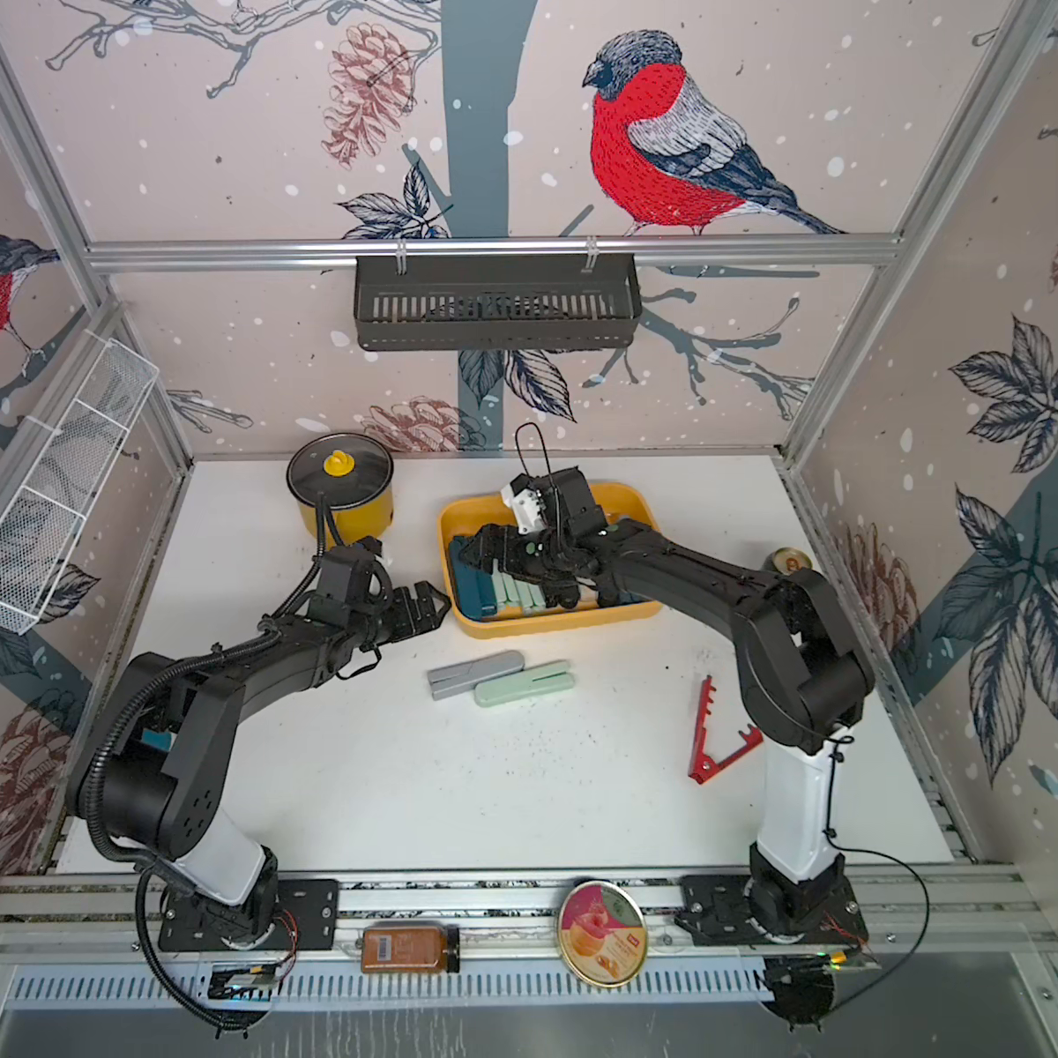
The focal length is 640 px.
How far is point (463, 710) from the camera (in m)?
0.915
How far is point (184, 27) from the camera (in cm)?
76.1
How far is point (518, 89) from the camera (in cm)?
81.9
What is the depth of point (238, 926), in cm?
67.5
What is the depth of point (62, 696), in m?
0.915
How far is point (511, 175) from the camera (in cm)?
89.7
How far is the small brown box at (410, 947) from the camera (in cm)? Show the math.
Edges: (361, 947), (459, 947)
Physical span ≈ 10.6 cm
Apparent span = 459 - 361 = 98 px
Depth = focal length * physical span / apparent span = 640 * 10.6 / 98 = 69.2 cm
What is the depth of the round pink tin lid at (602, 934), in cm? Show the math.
Edges: (557, 934), (646, 934)
Physical span ≈ 9.7 cm
Apparent span = 646 - 557 = 89 px
Depth = focal length * physical span / apparent span = 640 * 9.7 / 89 = 69.8 cm
